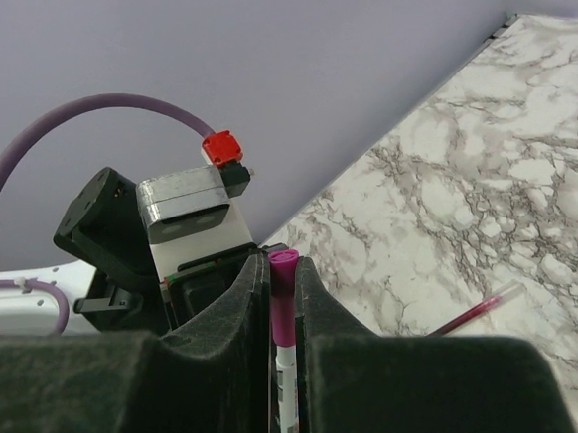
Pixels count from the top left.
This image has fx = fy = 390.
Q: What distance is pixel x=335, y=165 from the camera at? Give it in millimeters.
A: 776 mm
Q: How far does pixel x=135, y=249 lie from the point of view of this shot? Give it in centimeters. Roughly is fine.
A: 27 cm
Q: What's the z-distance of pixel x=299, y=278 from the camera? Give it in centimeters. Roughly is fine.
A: 12 cm
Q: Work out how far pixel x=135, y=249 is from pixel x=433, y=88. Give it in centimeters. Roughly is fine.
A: 69 cm
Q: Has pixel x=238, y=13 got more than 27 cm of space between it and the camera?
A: yes
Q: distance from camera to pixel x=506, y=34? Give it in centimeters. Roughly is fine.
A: 67 cm
